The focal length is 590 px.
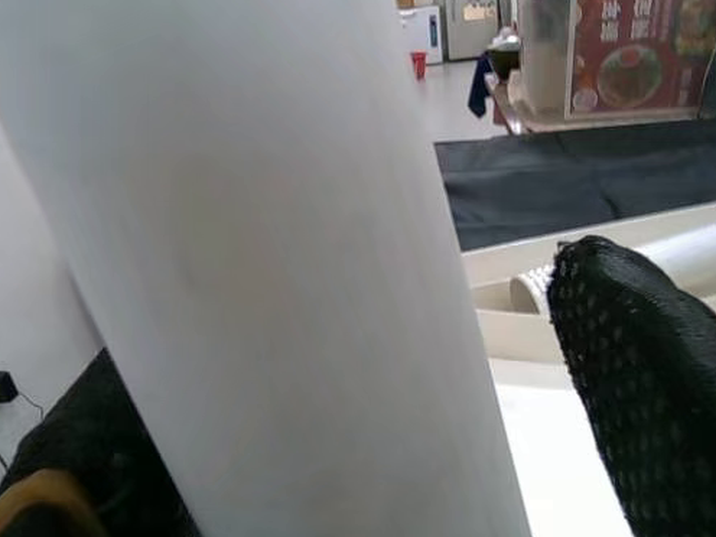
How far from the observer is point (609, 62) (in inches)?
31.91

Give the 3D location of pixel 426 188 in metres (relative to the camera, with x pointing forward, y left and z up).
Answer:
(0.062, -0.007, 0.009)

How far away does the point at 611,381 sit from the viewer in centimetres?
7.5

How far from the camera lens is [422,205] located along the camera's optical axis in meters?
0.061

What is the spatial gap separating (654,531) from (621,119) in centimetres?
88.0

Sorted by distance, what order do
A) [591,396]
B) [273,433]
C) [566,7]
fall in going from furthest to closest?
1. [566,7]
2. [591,396]
3. [273,433]

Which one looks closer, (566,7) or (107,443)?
(107,443)

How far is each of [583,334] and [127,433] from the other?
0.061 meters

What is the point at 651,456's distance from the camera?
6.7cm

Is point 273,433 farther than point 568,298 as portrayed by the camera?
No

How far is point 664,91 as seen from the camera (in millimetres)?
814

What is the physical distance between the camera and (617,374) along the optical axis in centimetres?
7.5

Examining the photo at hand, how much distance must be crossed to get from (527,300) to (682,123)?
552mm

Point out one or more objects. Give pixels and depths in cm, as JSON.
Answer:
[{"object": "orange-lidded box", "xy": [648, 16], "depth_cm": 78.0}, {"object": "thick white table leg", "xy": [260, 262], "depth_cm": 5.5}]

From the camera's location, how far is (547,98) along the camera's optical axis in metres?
0.847

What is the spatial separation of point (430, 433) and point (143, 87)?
4.4 centimetres

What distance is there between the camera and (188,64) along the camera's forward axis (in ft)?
0.164

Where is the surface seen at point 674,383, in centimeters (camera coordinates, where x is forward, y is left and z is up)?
(6.5, -3.5, -1.3)
